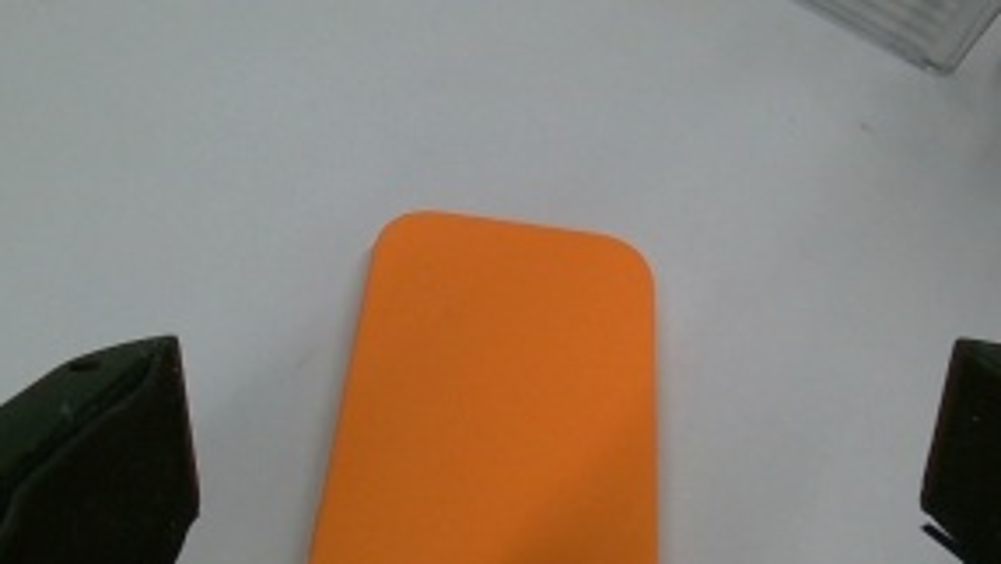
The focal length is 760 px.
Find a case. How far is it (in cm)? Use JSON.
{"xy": [495, 509], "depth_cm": 16.7}
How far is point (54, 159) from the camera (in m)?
0.212
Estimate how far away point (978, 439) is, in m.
0.083
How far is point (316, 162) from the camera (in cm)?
22.3
